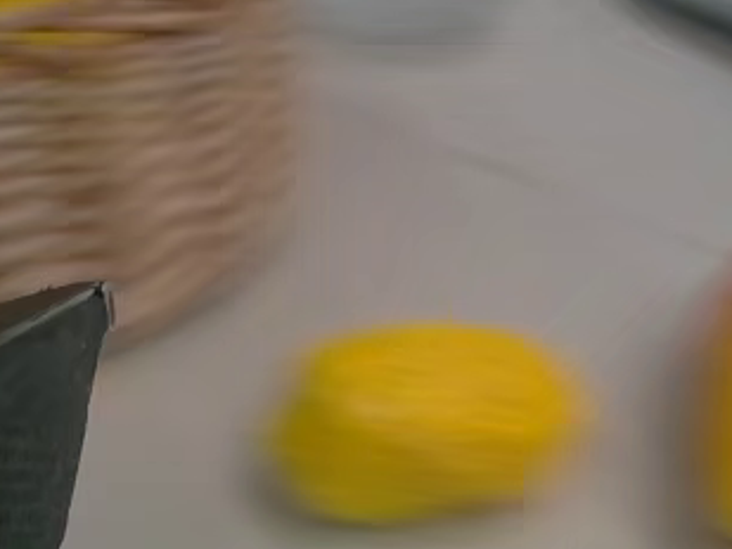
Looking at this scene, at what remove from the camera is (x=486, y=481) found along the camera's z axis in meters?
0.231

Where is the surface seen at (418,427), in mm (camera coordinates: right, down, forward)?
(12, 36, 224)

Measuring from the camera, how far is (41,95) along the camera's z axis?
22.2cm

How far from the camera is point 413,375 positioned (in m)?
0.232

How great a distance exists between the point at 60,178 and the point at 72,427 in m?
0.157

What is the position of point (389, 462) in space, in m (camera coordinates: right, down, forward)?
(0.006, 0.044, 0.223)

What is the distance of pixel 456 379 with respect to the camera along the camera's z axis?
23.4 centimetres

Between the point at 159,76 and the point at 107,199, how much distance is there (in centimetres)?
3.6

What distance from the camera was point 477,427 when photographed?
0.227m

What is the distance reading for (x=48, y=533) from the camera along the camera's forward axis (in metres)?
0.085

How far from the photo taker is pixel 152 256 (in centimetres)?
26.7

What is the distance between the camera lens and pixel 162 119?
24.8 centimetres

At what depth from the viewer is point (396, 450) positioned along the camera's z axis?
0.223m

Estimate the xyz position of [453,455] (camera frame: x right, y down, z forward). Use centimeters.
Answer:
(2.1, 4.3, 22.6)
